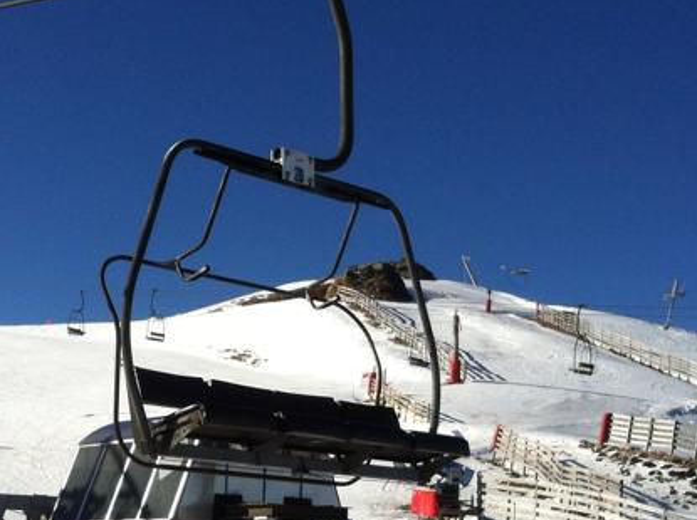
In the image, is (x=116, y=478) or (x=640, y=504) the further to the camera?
(x=640, y=504)

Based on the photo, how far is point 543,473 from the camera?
38.7 meters

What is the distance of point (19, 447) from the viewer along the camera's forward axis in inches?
1540

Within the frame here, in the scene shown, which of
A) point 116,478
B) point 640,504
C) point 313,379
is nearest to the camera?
point 116,478

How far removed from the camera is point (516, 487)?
3539 centimetres

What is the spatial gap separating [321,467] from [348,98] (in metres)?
4.10

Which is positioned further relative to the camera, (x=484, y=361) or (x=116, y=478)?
(x=484, y=361)

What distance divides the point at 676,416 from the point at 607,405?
11.1 feet

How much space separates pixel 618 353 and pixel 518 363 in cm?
1057

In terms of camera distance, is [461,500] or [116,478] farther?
[461,500]

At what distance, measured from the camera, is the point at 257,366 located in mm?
64445

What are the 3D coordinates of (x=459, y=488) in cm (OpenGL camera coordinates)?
(335, -695, -3357)

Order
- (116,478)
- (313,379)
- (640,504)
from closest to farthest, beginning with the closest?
(116,478) < (640,504) < (313,379)

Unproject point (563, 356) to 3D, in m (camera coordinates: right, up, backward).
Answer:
(13.52, -6.20, -71.30)

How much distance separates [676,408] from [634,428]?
10190mm

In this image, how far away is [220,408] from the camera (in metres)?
7.44

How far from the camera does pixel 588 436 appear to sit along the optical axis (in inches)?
1870

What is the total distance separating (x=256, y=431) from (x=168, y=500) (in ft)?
19.2

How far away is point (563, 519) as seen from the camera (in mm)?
32637

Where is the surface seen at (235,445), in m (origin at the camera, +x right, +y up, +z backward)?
(-0.83, -1.37, -8.12)

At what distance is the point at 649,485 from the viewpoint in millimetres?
38058

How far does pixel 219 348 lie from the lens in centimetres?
7119

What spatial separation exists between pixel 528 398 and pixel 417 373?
19.7 feet
